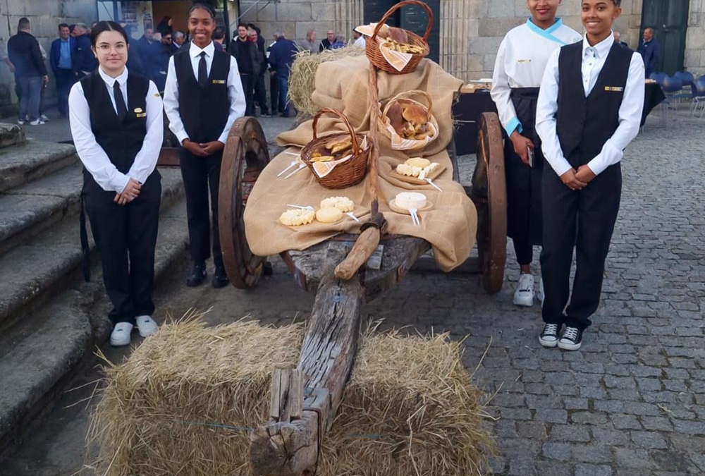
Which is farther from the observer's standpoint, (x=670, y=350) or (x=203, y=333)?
(x=670, y=350)

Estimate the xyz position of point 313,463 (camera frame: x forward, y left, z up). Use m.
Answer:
(2.05, 0.11, -0.64)

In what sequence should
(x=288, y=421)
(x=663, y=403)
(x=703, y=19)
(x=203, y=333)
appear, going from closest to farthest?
(x=288, y=421) → (x=203, y=333) → (x=663, y=403) → (x=703, y=19)

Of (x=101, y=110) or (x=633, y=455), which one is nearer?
(x=633, y=455)

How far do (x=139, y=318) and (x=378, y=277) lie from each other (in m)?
1.77

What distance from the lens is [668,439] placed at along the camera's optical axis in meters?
3.20

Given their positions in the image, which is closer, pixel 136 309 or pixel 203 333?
pixel 203 333

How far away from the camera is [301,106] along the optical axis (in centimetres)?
605

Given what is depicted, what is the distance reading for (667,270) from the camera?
532cm

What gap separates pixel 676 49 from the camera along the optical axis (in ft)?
51.7

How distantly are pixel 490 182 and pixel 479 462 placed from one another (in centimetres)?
210

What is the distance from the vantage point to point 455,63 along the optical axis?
15.9 m

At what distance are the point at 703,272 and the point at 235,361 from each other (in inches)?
155

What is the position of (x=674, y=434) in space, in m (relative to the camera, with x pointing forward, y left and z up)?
(3.24, -1.43, -0.87)

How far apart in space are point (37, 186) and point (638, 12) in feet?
45.9

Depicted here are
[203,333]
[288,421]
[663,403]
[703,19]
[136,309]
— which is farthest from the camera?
[703,19]

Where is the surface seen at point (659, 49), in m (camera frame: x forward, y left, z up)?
(14.58, -6.14, 3.78)

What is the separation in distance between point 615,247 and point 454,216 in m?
2.56

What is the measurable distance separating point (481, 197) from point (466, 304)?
0.72 metres

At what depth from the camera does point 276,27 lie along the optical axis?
633 inches

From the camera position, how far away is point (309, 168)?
174 inches

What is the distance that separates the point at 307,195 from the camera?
4.22 m

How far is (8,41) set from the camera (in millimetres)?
11891
